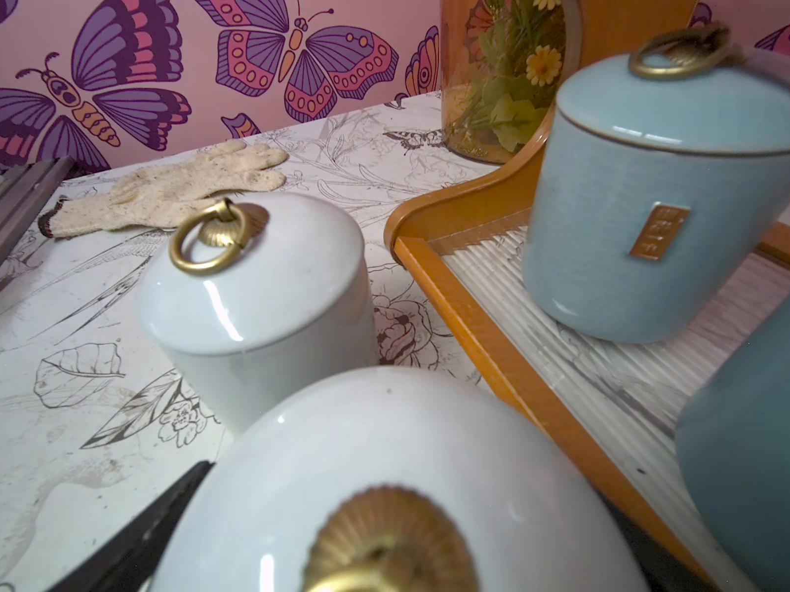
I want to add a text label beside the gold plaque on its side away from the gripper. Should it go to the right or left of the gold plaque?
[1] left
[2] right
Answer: [2] right
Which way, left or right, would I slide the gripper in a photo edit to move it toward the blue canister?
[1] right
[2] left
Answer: [1] right
